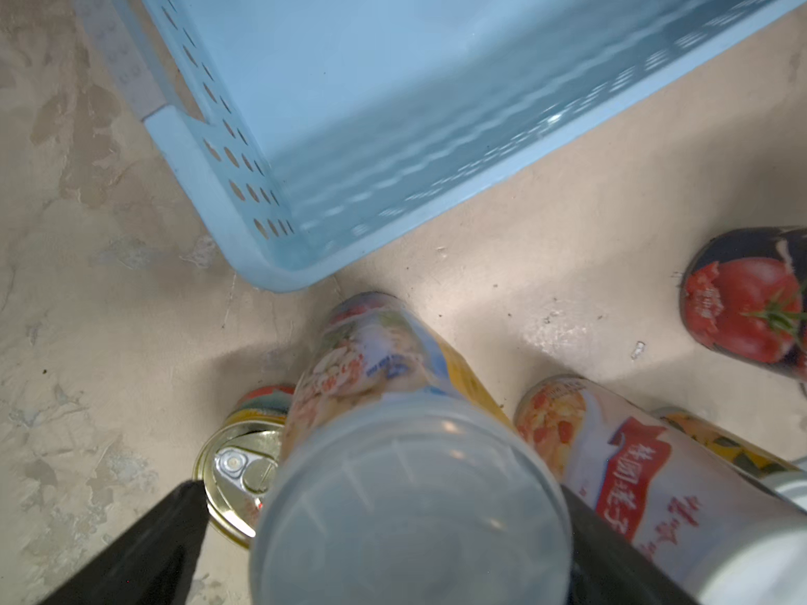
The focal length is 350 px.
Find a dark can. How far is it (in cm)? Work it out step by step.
Position in the image: (784, 297)
Edge pixels: (785, 228), (785, 374)
Size in pixels = 374 - 228 = 146 px
True size ~ 6.9 cm
Distance = focal length * true size / size in pixels = 350 * 6.9 / 146 = 16.5 cm
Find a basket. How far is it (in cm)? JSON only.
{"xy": [372, 109], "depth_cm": 18.0}
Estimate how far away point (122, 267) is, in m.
0.187
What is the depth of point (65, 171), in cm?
17.8
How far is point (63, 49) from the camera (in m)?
0.169
